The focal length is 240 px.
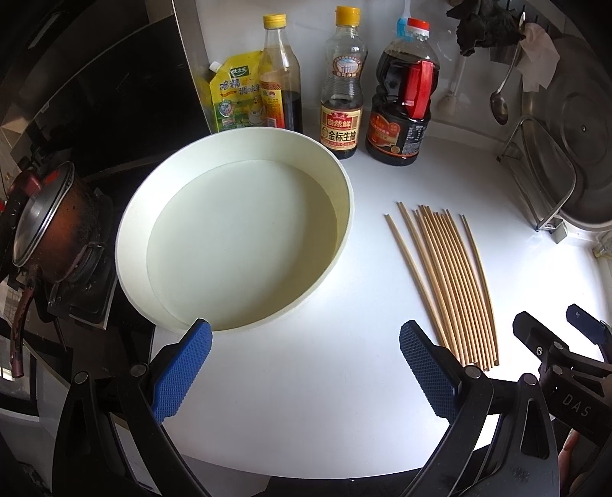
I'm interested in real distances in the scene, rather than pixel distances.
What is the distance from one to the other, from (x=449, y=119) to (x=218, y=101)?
0.492 m

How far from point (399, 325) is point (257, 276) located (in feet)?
0.564

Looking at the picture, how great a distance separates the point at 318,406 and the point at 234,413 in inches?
3.65

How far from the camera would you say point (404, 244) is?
29.5 centimetres

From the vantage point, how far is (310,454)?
183 mm

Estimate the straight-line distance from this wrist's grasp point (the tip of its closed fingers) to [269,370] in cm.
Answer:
14.1

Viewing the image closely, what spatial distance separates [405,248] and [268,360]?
8.68 inches

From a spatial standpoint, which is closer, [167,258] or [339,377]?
[339,377]

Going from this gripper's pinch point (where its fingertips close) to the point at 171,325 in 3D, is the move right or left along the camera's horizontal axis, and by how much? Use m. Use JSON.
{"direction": "left", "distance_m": 0.123}

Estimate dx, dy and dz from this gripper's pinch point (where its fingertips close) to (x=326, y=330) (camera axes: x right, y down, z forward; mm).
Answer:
(23, 48, 121)

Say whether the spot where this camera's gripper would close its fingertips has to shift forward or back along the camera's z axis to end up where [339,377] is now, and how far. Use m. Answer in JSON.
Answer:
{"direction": "forward", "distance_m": 0.095}

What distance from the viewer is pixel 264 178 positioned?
32.6cm

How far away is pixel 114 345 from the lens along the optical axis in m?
0.236

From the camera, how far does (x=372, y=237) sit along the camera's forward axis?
1.002 feet

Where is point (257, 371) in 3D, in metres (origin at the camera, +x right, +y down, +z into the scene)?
(-0.053, 0.127, 0.230)

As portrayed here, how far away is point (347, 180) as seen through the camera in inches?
9.58

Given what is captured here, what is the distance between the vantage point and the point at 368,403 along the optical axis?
20.9cm

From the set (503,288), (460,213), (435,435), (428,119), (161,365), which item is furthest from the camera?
(460,213)

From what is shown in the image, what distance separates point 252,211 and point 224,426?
0.268 metres

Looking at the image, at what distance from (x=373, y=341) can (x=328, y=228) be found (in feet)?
0.471

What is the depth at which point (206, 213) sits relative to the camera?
0.300m

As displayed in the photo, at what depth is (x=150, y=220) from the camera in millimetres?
288

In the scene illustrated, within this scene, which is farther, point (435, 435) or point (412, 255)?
point (412, 255)

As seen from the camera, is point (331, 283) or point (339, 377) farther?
point (331, 283)

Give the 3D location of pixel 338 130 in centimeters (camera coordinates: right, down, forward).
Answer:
(4.9, -19.2, 32.4)

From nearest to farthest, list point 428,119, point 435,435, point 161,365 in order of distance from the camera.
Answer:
point 161,365
point 435,435
point 428,119

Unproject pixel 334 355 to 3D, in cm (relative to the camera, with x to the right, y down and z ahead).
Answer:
(3.0, 10.9, 23.7)
